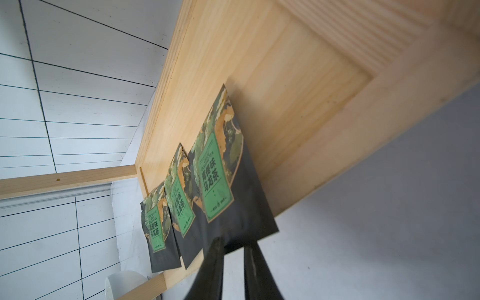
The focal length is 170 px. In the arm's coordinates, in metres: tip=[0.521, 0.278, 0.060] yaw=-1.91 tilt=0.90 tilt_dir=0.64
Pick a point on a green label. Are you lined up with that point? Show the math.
Green label: at (218, 179)
Spot straight below the gripper: (234, 245)
Offset right in the picture ~ -0.017 m
Offset up in the picture ~ 0.032 m
Picture right, in the arm's axes = (cos(yaw), sin(yaw)) = (cos(-1.91), sin(-1.91)) = (-0.333, -0.943)
Picture up, in the arm's axes = (-sin(yaw), cos(yaw)) = (0.943, -0.333)
Move = offset right * picture right + offset up * picture up = -0.017 * (-0.333, -0.943) + 0.032 * (0.943, -0.333) = (0.036, 0.005) m
New position = tip + move = (0.521, 0.278) + (0.036, 0.005) = (0.557, 0.283) m
Distance to move = sqrt(0.036**2 + 0.005**2) = 0.036 m
Lined up (within 0.02 m)? 0.036 >= 0.02, so no
